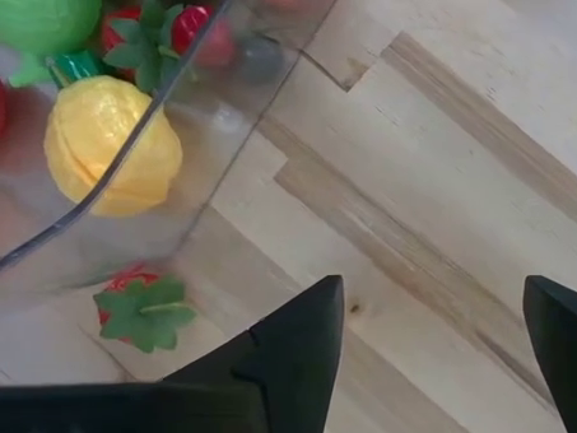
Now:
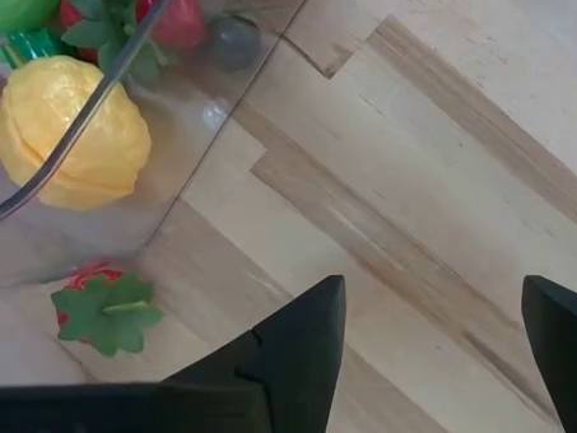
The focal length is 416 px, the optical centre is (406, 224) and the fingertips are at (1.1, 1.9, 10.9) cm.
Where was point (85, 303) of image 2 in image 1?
[125, 304]
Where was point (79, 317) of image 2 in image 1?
[119, 317]
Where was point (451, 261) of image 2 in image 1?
[461, 262]
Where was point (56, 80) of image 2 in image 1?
[100, 99]
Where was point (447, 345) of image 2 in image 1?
[461, 344]
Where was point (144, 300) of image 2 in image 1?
[178, 301]
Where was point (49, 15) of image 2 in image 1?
[89, 38]
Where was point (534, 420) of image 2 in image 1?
[543, 416]
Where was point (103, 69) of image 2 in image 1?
[140, 87]
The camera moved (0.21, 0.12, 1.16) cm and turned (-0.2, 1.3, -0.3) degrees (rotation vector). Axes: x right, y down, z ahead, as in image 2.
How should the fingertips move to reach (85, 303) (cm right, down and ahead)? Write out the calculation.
Same point in image 1: (125, 304)
Lens distortion: small
Without the rotation = (125, 304) rotated by (0.2, -1.3, 0.3) degrees = (111, 302)
Parallax in x = 111 - 85 = 26 px
Pixels from centre = 111 - 406 = -295 px
Depth = (focal length * move right - pixels from centre * move ahead) / parallax = (416 * 0.21 - (-295) * 1.16) / 26 = (87.36 - (-342.2)) / 26 = 429.56 / 26 = 16.5 cm
Right of the camera: about -12.9 cm
Down from the camera: about 3.2 cm
Offset = (right, down, depth) - fingertips = (-12.9, 3.2, 16.5) - (1.1, 1.9, 10.9) = (-14.0, 1.3, 5.6) cm
If I closed now, would that point be between the fingertips? no
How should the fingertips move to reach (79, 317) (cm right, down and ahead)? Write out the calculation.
Same point in image 1: (119, 317)
Lens distortion: small
Without the rotation = (119, 317) rotated by (0.2, -1.3, 0.3) degrees = (105, 315)
Parallax in x = 105 - 79 = 26 px
Pixels from centre = 105 - 406 = -301 px
Depth = (focal length * move right - pixels from centre * move ahead) / parallax = (416 * 0.21 - (-301) * 1.16) / 26 = (87.36 - (-349.16)) / 26 = 436.52 / 26 = 16.8 cm
Right of the camera: about -13.4 cm
Down from the camera: about 3.8 cm
Offset = (right, down, depth) - fingertips = (-13.4, 3.8, 16.8) - (1.1, 1.9, 10.9) = (-14.5, 1.9, 5.9) cm
If I closed now, would that point be between the fingertips? no
